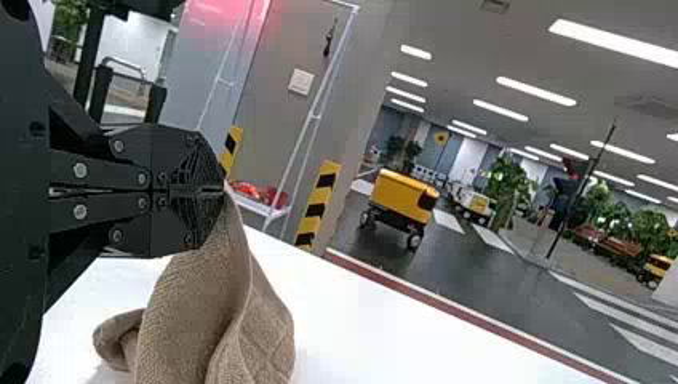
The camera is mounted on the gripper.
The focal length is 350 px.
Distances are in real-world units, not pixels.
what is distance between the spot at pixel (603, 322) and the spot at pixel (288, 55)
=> 440.7 cm
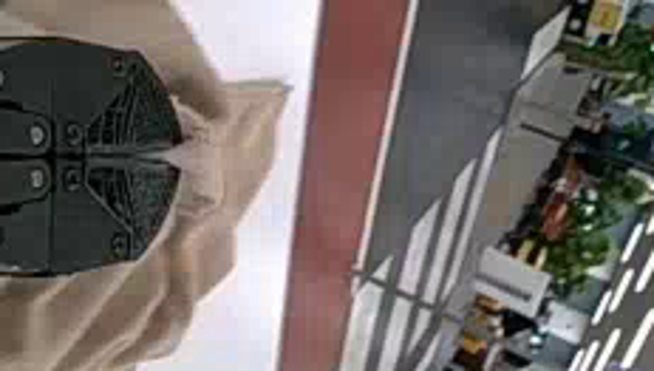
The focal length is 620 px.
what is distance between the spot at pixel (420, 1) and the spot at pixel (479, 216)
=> 445.0 cm
